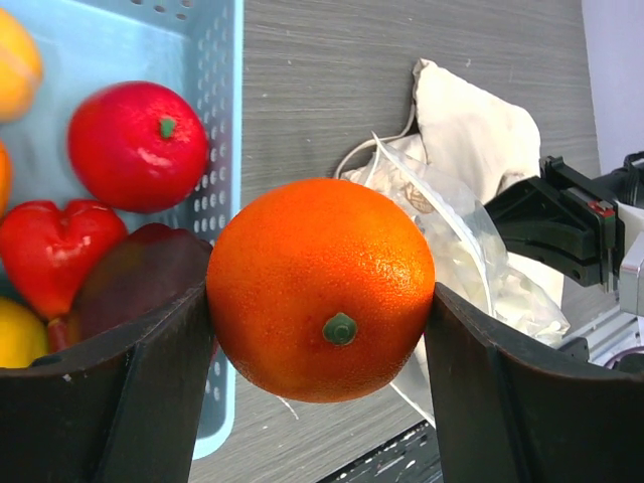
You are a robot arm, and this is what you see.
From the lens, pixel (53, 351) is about 215 mm away.
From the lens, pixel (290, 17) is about 352 mm away.
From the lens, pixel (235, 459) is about 311 mm away.
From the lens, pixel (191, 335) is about 116 mm away.
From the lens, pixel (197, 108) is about 285 mm away.
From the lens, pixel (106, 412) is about 71 mm away.
